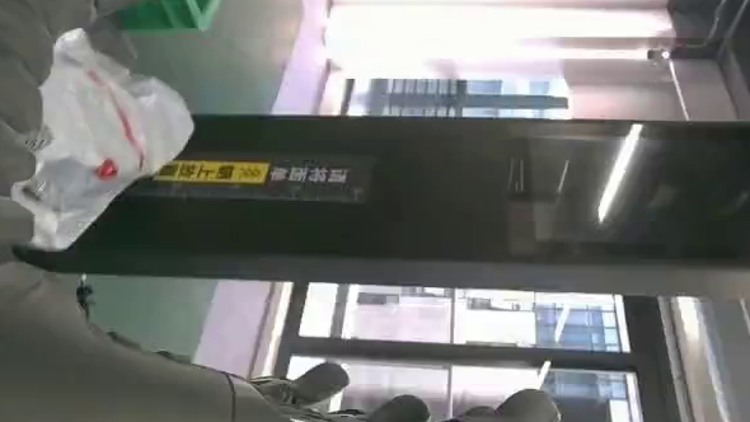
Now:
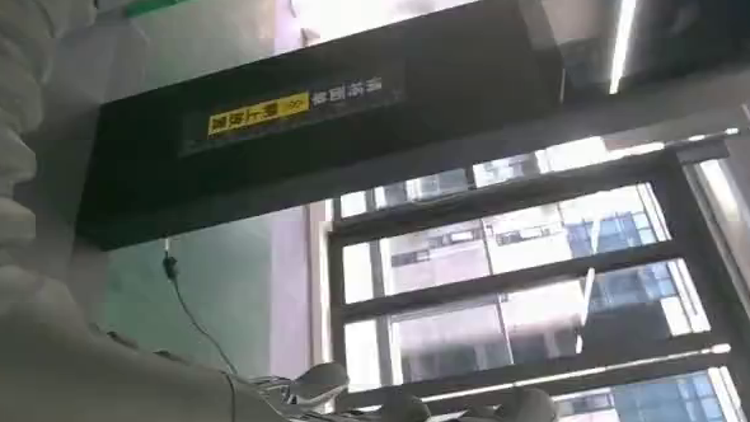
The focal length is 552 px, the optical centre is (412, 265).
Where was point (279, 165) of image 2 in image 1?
[215, 235]
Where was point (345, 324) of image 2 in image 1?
[292, 356]
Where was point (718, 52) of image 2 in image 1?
[690, 244]
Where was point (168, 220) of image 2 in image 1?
[85, 259]
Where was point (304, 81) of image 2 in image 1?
[270, 151]
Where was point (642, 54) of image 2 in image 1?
[614, 222]
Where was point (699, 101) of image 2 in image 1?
[661, 286]
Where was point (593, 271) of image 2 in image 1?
[549, 364]
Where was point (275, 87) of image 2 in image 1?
[239, 147]
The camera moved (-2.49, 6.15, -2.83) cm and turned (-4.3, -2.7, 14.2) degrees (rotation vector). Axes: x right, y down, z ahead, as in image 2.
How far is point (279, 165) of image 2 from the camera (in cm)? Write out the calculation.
Same point in image 1: (215, 235)
Lens distortion: small
Corrected for the turn = (215, 235) rotated by (4.3, 2.7, -14.2) degrees = (237, 240)
Shift in y = 240 - 165 = 75 px
Pixels from centre = 240 - 265 = -25 px
Depth = (focal length · move down - pixels from centre · move ahead) / shift = (552 · 6.15 - (-25) · (-2.83)) / 75 = (3394.8 - 70.75) / 75 = 3324.05 / 75 = 44.3 cm
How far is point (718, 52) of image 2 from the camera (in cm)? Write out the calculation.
Same point in image 1: (690, 244)
Lens distortion: small
Corrected for the turn = (690, 244) rotated by (4.3, 2.7, -14.2) degrees = (707, 128)
Shift in y = 128 - 52 = 76 px
Pixels from centre = 128 - 265 = -137 px
Depth = (focal length · move down - pixels from centre · move ahead) / shift = (552 · 6.15 - (-137) · (-2.83)) / 76 = (3394.8 - 387.71) / 76 = 3007.09 / 76 = 39.6 cm
